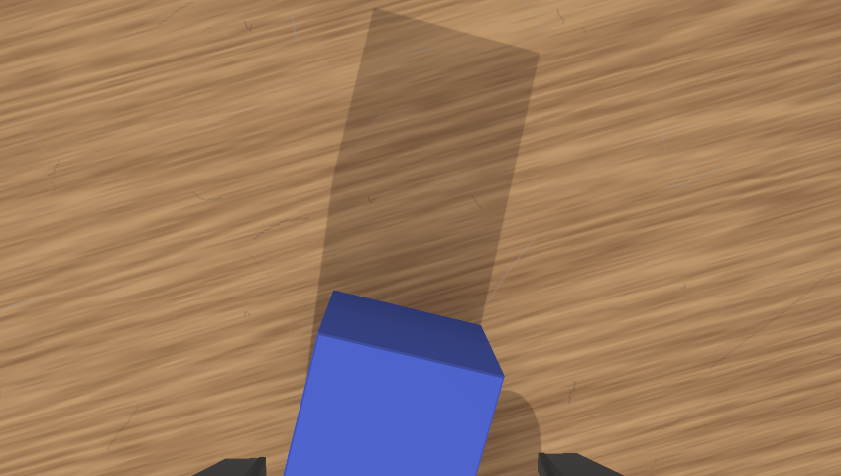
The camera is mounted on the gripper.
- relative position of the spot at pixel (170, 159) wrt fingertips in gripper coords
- I'd say 8.8 centimeters to the left, 7.1 centimeters up and 11.0 centimeters forward.
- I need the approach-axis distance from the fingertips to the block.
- I'd say 5.1 centimeters.
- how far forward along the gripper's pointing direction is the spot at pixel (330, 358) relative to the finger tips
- 5.1 centimeters along the approach axis.
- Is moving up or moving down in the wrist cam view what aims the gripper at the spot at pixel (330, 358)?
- That's a move up.
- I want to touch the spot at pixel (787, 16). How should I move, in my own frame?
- 14.9 centimeters to the right, 12.5 centimeters up and 11.2 centimeters forward in the hand's frame.
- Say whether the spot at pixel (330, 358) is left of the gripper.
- Yes
